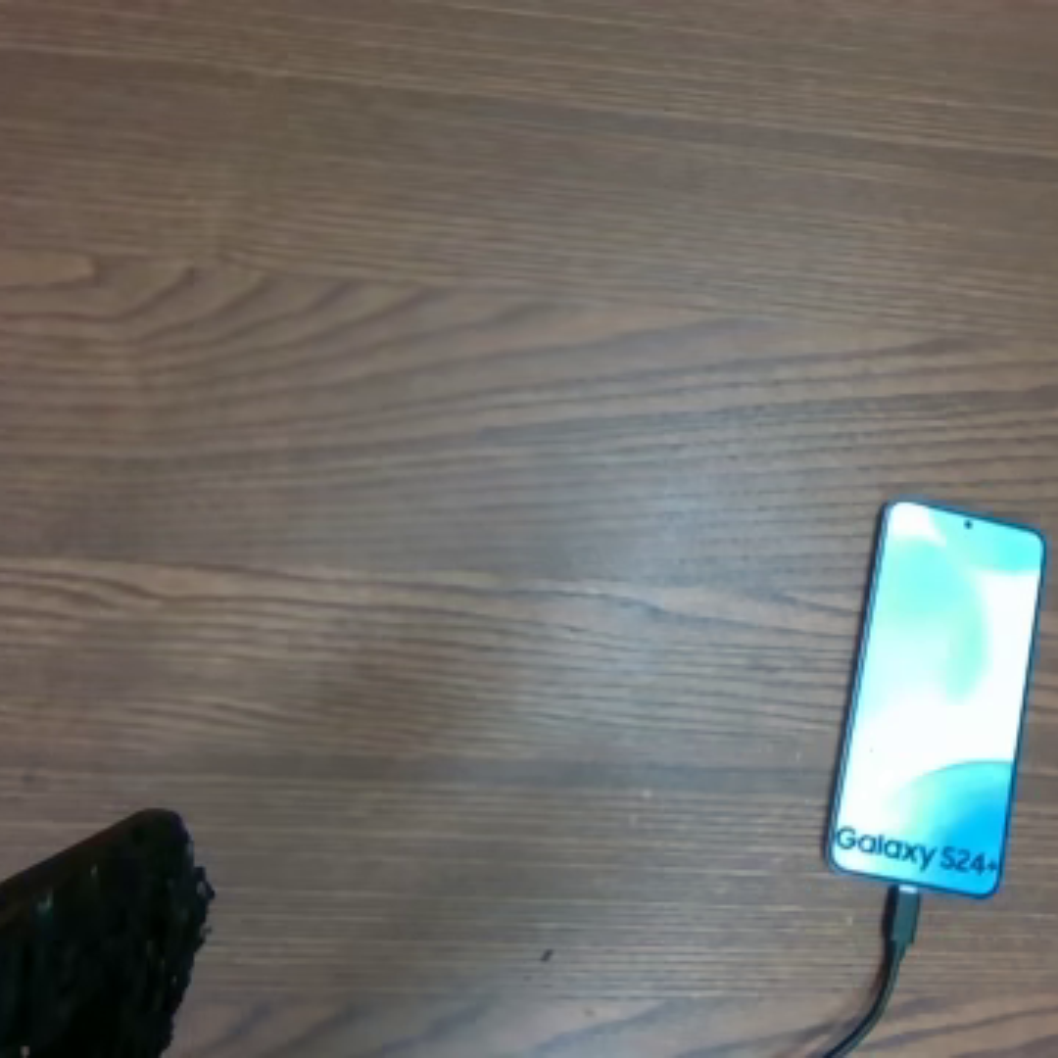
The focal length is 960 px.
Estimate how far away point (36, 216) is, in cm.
38.3
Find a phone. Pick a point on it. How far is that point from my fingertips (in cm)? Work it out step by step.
Where the fingertips would meet: pixel (656, 868), depth ≈ 9.5 cm
Phone: pixel (953, 592), depth ≈ 40.9 cm
Forward = object depth - fingertip depth = 40.9 - 9.5 = 31.4 cm
Right of the fingertips ≈ 12.4 cm
Down from the fingertips ≈ -0.7 cm
Total distance = √(forward² + right² + down²) = √(31.4² + 12.4² + (-0.7)²) = 33.8 cm
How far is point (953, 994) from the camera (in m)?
0.392
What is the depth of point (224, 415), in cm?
38.2
